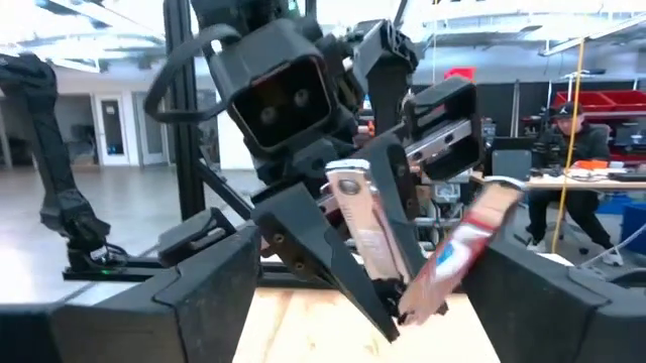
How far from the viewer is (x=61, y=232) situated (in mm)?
600

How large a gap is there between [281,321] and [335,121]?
1.335 ft

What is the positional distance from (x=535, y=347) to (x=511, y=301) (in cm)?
1.0

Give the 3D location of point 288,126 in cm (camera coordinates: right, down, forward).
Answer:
(-1.9, -2.8, 16.4)

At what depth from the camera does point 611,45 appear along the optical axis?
3.978m

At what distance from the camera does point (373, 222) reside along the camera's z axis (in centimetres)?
12.3

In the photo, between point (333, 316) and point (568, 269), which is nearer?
point (568, 269)

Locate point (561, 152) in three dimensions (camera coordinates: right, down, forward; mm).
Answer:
(1688, -220, 2328)

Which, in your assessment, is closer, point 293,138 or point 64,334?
point 64,334

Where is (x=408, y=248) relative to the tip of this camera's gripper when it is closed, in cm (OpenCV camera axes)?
(2.1, 0.6, 1.7)

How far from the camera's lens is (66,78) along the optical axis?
15.121 ft

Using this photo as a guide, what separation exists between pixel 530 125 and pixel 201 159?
4.628m

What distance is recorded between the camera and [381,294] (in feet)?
0.417

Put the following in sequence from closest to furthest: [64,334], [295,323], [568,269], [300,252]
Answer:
1. [64,334]
2. [568,269]
3. [300,252]
4. [295,323]

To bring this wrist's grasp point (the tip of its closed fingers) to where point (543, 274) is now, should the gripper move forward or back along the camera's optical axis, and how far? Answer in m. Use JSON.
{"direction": "back", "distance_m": 0.039}

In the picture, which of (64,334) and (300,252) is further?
(300,252)

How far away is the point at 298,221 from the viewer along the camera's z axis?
0.147 m

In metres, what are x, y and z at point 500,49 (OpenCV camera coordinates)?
(2.296, -1.756, 4.286)

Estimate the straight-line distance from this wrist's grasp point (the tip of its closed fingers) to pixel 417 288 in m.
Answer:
0.024

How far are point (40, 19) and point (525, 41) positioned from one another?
20.669 ft

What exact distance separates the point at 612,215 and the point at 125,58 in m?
6.120

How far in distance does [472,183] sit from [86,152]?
17.242 ft

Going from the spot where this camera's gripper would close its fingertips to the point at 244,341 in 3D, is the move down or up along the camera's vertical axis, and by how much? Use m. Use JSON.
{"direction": "down", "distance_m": 0.199}

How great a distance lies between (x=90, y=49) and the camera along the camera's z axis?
4.488m

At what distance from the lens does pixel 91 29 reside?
4.373m

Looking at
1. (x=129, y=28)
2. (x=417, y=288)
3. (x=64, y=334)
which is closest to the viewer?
(x=64, y=334)

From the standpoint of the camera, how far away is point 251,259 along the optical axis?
9.5 centimetres
